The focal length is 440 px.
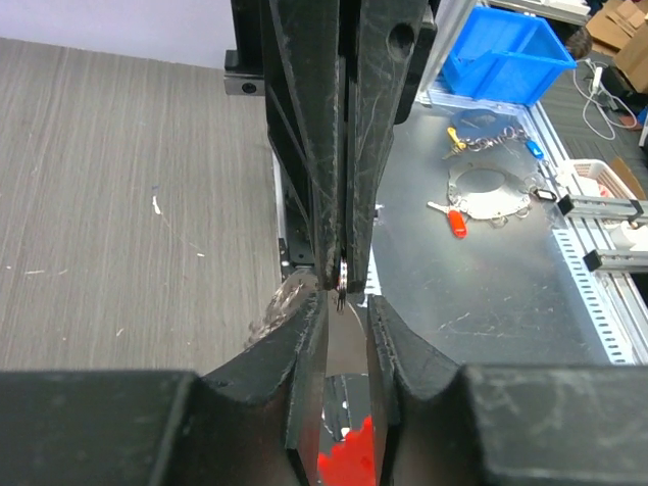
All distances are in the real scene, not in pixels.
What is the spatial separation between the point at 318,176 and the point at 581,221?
765 millimetres

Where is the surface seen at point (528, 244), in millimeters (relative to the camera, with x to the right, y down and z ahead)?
(329, 2, 688)

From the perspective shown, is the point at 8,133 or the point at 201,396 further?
the point at 8,133

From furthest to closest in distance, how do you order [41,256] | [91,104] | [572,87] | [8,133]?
[572,87] > [91,104] > [8,133] > [41,256]

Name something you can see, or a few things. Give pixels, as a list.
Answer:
- ring (343, 274)
- red tag (349, 462)

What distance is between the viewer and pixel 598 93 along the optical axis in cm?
274.3

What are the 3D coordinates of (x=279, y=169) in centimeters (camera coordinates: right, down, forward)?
(-6.3, -10.5, 64.4)

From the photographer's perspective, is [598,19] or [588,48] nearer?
[588,48]

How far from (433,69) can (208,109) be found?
41.8cm

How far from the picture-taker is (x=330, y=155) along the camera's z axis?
134mm

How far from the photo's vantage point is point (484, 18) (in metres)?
0.852

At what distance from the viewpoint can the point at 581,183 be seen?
0.809 metres

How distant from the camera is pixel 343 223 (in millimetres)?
143

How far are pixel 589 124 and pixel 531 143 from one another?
2.117m

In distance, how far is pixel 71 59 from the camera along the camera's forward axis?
2.177 ft

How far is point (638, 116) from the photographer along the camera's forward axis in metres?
2.699

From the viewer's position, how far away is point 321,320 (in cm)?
12.4

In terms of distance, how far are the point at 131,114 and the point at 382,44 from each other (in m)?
0.598
